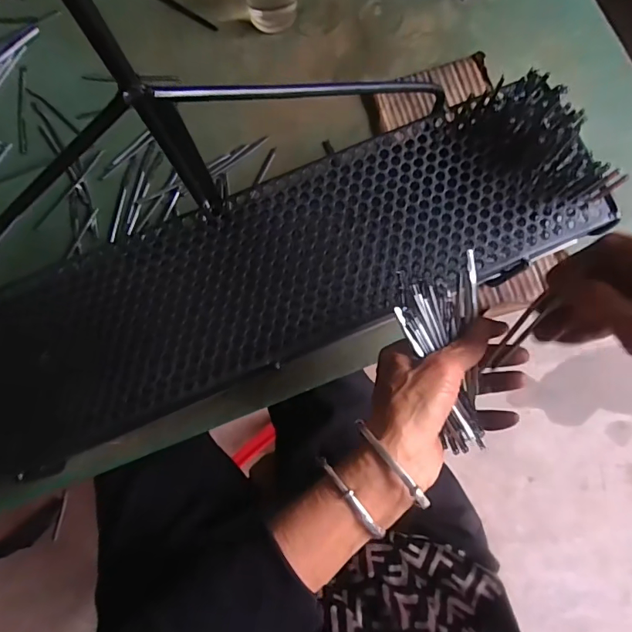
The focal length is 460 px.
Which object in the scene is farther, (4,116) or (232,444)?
(232,444)

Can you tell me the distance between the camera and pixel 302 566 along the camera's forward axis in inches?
10.67

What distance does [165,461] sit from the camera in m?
0.488

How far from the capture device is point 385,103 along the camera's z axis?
1.566 feet

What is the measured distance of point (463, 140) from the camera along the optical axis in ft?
1.263

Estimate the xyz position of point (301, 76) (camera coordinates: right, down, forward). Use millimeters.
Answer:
(-16, -260, 493)

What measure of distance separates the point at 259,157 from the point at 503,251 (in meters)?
0.258

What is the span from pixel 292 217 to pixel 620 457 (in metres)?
0.980

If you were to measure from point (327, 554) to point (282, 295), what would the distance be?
0.186 m

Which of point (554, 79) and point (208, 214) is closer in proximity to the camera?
point (208, 214)

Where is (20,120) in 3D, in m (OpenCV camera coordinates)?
(-0.313, -0.207, 0.481)

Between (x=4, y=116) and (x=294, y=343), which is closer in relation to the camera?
(x=294, y=343)

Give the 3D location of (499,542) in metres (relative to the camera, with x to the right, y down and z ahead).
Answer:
(0.400, 0.493, 1.026)

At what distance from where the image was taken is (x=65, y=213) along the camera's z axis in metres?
0.469

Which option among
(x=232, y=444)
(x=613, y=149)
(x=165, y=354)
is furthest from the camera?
(x=232, y=444)

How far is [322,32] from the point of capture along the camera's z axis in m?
0.503

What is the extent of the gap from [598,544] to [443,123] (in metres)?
1.000

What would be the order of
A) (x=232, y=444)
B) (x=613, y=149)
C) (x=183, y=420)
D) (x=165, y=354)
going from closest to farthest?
1. (x=165, y=354)
2. (x=183, y=420)
3. (x=613, y=149)
4. (x=232, y=444)

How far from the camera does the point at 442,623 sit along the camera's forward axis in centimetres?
34.4

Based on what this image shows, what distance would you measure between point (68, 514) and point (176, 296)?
868 millimetres

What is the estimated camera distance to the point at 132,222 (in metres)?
0.464

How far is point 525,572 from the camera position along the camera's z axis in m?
1.006

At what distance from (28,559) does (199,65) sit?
3.421ft
